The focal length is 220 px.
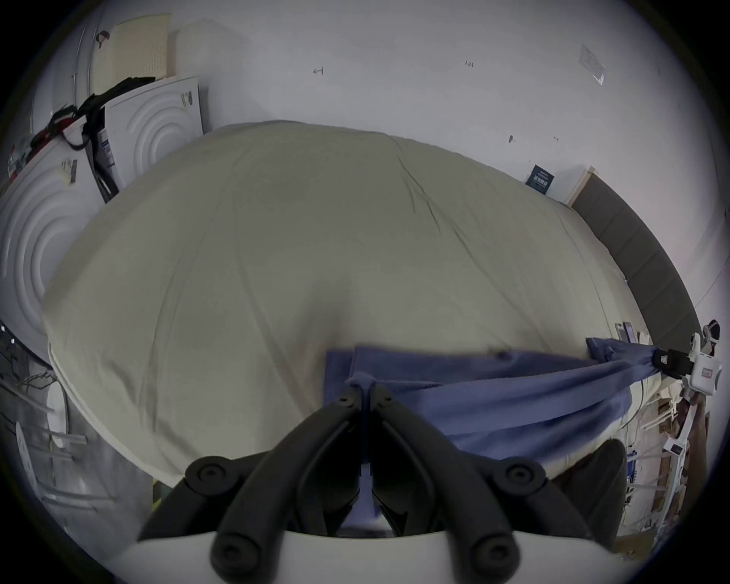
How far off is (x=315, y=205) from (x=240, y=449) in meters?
0.348

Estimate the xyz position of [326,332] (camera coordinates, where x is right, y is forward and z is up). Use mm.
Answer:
(-39, 216, -40)

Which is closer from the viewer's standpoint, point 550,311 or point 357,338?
point 357,338

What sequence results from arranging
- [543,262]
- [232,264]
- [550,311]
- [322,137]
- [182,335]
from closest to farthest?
[182,335] < [232,264] < [550,311] < [543,262] < [322,137]

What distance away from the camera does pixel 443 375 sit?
0.199 m

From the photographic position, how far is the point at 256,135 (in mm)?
560

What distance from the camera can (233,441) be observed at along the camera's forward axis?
0.463ft

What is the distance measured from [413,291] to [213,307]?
240 mm

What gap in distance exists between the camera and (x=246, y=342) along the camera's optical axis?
0.643 feet

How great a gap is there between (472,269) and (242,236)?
1.141 feet

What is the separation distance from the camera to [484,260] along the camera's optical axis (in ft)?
1.068

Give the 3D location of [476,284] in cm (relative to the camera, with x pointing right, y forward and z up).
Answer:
(16.1, 28.8, 1.2)

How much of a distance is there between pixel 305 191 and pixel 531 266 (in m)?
0.464

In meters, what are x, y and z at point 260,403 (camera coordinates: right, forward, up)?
(-0.097, 0.167, -0.101)

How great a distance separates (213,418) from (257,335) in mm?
98

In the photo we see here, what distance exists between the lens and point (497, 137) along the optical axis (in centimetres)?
78.2

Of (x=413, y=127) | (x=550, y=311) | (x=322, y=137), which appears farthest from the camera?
(x=413, y=127)

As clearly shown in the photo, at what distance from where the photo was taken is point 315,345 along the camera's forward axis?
0.207 meters

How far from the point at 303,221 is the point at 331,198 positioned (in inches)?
3.25

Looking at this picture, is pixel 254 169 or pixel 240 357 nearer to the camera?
pixel 240 357

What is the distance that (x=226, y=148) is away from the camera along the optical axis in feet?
1.548

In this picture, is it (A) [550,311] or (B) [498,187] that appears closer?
(A) [550,311]

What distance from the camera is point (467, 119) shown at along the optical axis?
0.745 m
